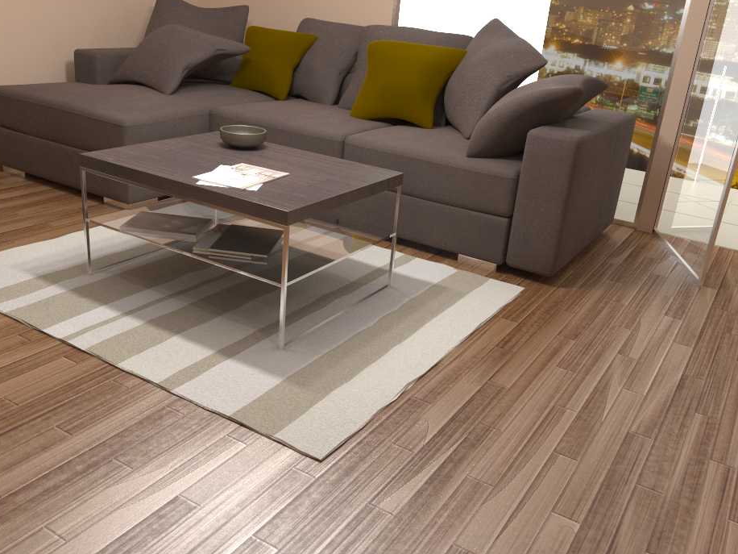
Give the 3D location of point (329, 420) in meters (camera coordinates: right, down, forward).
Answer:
(-0.13, 0.46, 2.31)

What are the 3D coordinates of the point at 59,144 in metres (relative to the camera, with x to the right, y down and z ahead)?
(-1.85, -0.79, 4.26)

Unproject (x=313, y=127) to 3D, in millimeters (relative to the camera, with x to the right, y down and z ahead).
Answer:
(-316, -859, 4094)

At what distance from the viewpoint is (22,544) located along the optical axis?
172 cm

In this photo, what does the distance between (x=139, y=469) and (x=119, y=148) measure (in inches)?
65.5

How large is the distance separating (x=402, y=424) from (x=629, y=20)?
3285 millimetres

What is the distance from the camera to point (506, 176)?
139 inches

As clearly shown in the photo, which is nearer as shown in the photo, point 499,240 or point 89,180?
point 499,240

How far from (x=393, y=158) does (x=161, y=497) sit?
2368 mm

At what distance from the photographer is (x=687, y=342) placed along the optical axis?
3.14 metres

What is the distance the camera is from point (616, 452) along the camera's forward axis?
2301 millimetres

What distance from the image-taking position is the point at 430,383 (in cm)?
261

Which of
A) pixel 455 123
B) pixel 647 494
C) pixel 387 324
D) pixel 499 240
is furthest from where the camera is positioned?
pixel 455 123

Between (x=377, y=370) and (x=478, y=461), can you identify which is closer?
(x=478, y=461)

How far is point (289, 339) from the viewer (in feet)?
9.24

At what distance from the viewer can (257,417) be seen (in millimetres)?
2294

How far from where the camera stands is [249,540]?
5.90 feet

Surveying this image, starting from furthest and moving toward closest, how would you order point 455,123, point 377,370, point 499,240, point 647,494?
point 455,123 > point 499,240 > point 377,370 > point 647,494

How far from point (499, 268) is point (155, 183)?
72.3 inches

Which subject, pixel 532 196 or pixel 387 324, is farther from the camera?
pixel 532 196

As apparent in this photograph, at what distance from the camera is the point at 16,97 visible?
4341mm

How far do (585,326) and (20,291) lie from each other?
245 cm

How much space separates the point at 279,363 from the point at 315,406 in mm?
315
